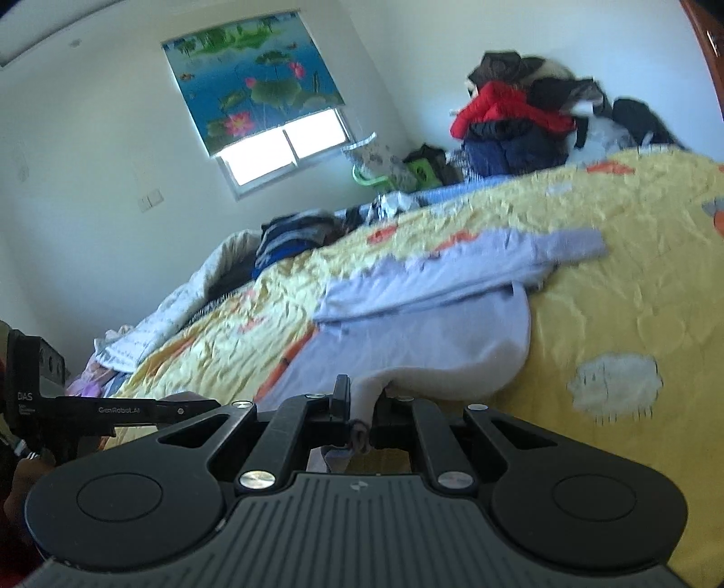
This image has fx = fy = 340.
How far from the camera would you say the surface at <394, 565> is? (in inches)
I'd estimate 1.4 inches.

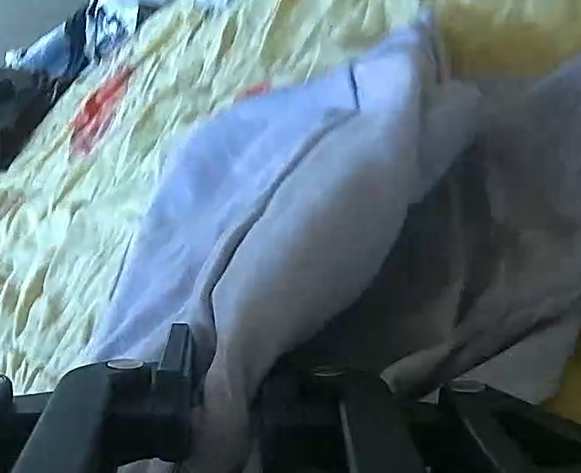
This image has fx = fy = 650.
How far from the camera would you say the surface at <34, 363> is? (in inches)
I'd estimate 13.7 inches.

